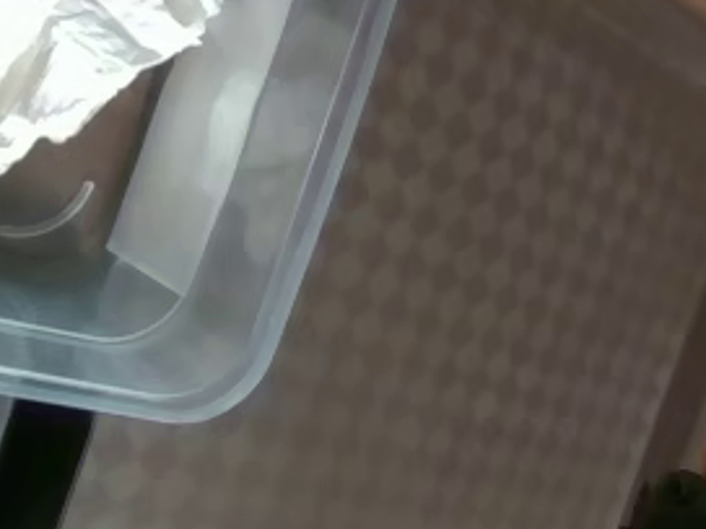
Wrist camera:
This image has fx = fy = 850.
Input: Estimate depth: the point at (201, 478). Give it in centimeters. Just the number.
Output: 28.8
Input: The point at (325, 200) is how far from the camera, in centimeters? Just the number.
Output: 18.2
Input: depth from camera for the point at (105, 263)
Give it in centimeters. Just the number.
Output: 24.6
Input: If you measured straight from the point at (325, 200) to the point at (157, 431) with a ruler, what would you get, in centimeters? Just the number.
Output: 13.0
